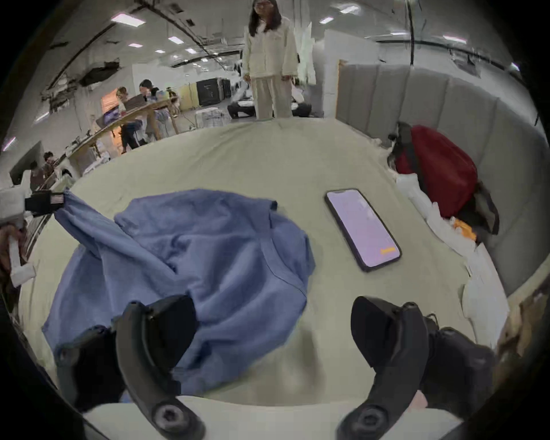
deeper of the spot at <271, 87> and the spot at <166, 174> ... The spot at <271, 87>
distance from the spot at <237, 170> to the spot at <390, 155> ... 0.423 m
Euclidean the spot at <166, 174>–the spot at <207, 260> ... 0.348 m
